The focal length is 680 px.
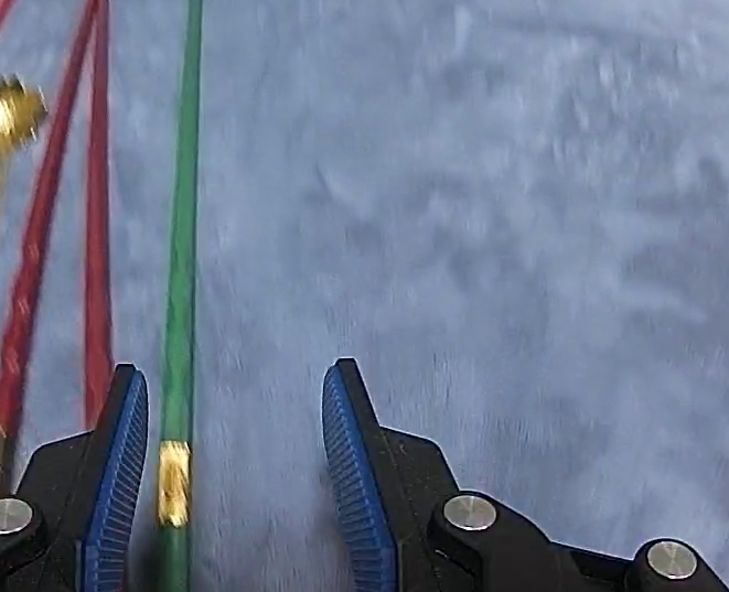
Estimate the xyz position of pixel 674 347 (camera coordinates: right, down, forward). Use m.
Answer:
(0.090, 0.017, 0.183)

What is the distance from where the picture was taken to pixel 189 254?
0.629ft

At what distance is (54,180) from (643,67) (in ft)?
0.729

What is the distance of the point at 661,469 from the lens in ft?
0.541

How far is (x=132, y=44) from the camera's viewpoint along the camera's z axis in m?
0.240

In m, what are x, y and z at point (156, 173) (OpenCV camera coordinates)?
(-0.066, -0.039, 0.208)

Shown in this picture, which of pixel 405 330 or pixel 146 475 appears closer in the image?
pixel 146 475

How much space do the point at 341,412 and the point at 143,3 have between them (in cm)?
21.6

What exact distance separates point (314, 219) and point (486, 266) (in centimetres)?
5.2

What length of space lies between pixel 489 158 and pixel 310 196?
60 mm

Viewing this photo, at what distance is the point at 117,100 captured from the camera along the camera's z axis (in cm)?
22.3

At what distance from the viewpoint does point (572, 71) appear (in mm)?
240

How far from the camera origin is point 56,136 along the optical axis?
0.211 metres

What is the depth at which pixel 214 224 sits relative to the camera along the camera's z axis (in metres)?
0.198

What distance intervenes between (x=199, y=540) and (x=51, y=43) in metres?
0.201

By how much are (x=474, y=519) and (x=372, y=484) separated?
0.054ft

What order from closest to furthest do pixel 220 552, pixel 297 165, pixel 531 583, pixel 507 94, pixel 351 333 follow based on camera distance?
1. pixel 531 583
2. pixel 220 552
3. pixel 351 333
4. pixel 297 165
5. pixel 507 94

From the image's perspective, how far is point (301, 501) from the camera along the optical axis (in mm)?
159

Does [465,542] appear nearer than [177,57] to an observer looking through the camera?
Yes

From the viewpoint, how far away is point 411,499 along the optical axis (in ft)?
0.295

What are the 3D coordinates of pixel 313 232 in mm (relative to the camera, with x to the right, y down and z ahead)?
(-15, -19, 199)

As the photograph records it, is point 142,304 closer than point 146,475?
No

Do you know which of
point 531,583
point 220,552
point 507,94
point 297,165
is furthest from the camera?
point 507,94
